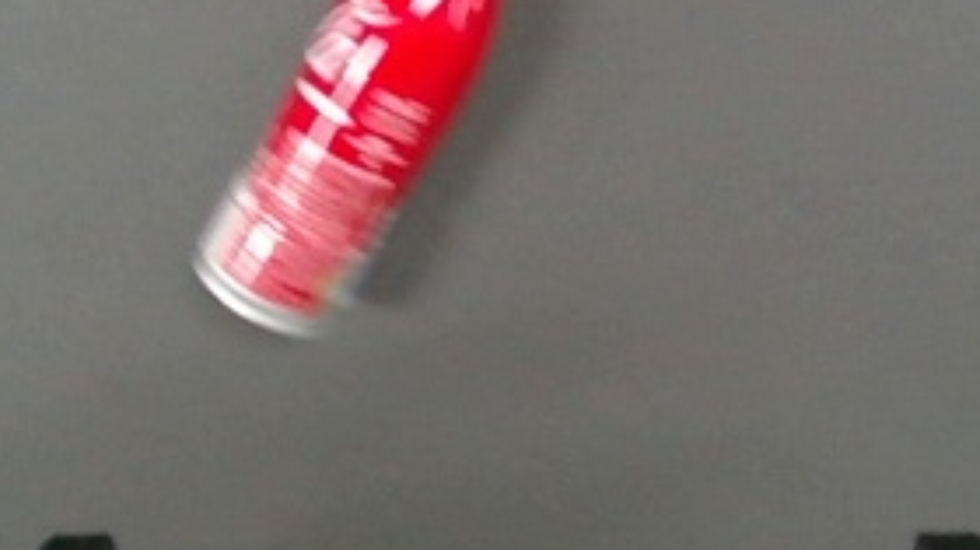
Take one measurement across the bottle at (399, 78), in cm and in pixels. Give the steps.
Physical size ≈ 5.1 cm
Edge pixels: (318, 32), (457, 111)
Size in pixels = sqrt((457 - 318)^2 + (111 - 32)^2) = 160 px
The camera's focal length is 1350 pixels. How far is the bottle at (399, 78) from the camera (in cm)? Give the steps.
Depth = focal length * physical size / size in pixels = 1350 * 5.1 / 160 = 43.0 cm
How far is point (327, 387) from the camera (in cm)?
49.1
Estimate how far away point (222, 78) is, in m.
0.476
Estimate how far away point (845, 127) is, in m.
0.469
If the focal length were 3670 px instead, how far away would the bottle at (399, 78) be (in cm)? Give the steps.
Depth = focal length * physical size / size in pixels = 3670 * 5.1 / 160 = 117.0 cm
